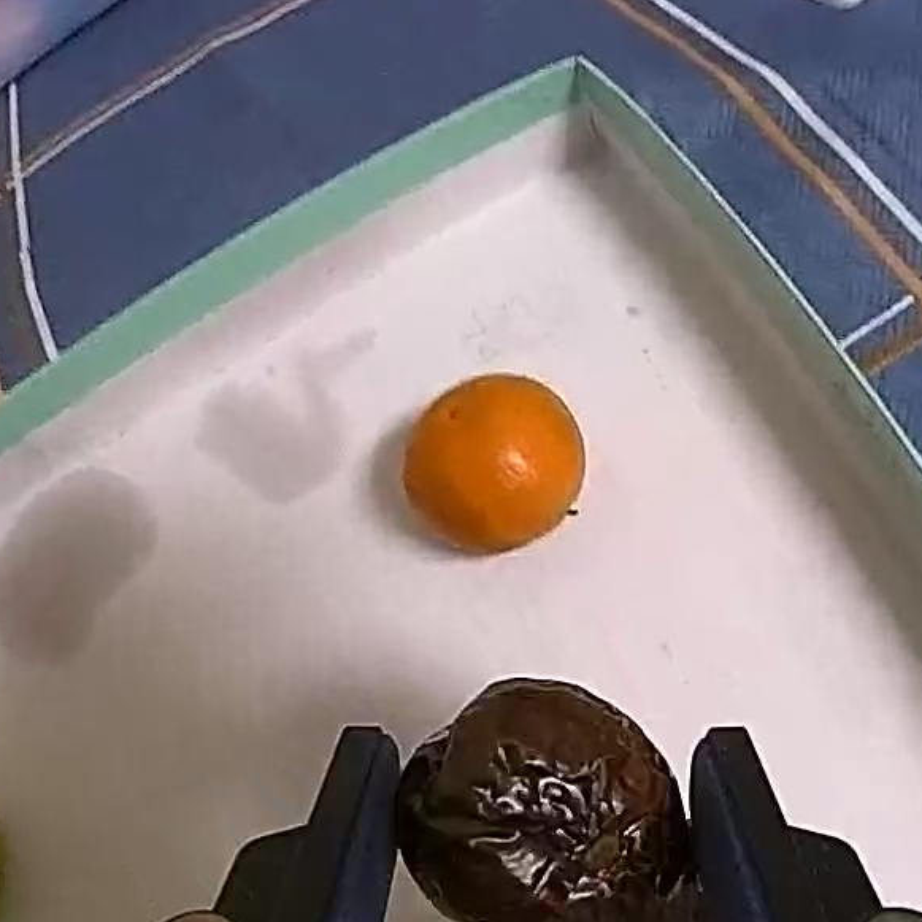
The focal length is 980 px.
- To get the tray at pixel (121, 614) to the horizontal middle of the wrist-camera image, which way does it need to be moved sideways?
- right
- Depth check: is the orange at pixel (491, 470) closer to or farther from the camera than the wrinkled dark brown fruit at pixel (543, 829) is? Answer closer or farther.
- farther
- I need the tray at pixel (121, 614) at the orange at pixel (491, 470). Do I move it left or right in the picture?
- right
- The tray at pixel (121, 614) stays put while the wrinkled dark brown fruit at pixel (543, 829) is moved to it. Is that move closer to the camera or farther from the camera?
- farther
